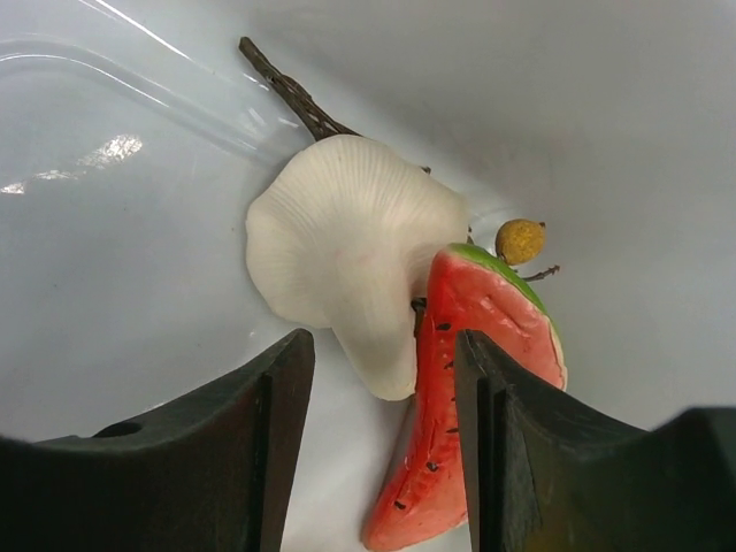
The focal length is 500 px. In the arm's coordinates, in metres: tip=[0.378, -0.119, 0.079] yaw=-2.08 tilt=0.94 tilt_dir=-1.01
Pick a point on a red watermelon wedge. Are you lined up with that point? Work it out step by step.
Red watermelon wedge: pixel (482, 299)
Where the gripper would land if it went straight down: (331, 321)
Gap right in the image ≈ 0.041 m
Gap up in the image ≈ 0.008 m
Image right, in the arm's axes = (cos(yaw), sin(yaw)) = (cos(-2.08), sin(-2.08)) = (-0.487, -0.873)
Image up, in the arm's axes = (-sin(yaw), cos(yaw)) = (0.873, -0.487)
Move = gap right × image right + gap up × image up = 0.041 × (-0.487, -0.873) + 0.008 × (0.873, -0.487) = (-0.013, -0.040) m
New position = tip + move = (0.378, -0.119) + (-0.013, -0.040) = (0.365, -0.159) m
Distance to move = √((-0.013)² + (-0.040)²) = 0.042 m
Lined up (within 0.02 m)? 0.042 ≥ 0.02, so no
